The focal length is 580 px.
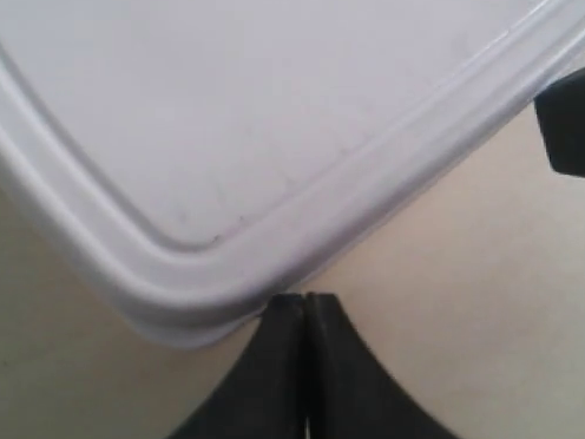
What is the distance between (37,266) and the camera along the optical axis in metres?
0.179

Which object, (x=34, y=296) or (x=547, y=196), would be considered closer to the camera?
(x=34, y=296)

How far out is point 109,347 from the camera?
0.173 m

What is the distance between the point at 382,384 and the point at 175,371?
0.102 metres

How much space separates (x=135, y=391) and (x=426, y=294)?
0.304 feet

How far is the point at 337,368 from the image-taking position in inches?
3.45

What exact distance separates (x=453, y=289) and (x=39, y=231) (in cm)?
13.2

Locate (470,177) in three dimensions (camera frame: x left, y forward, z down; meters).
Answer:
(-0.063, 0.205, -0.015)

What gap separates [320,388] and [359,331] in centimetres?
9.7

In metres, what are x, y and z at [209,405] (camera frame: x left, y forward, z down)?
(0.011, 0.079, 0.024)

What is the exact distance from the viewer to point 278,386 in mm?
83

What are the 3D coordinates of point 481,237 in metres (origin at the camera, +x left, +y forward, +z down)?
(-0.064, 0.197, 0.006)

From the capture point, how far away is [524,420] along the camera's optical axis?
17.8cm

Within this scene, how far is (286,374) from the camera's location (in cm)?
8.7

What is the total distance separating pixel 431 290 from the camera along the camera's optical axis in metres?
0.189

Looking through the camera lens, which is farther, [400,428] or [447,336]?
[447,336]

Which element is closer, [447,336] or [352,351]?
[352,351]

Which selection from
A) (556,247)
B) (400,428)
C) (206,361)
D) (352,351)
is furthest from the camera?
(556,247)

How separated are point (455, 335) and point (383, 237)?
0.038 m

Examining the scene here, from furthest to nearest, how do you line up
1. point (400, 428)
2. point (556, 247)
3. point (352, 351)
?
point (556, 247) > point (352, 351) > point (400, 428)

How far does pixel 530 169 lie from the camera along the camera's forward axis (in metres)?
0.208

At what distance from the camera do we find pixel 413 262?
19.2cm

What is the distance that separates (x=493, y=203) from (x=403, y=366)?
6.6 centimetres
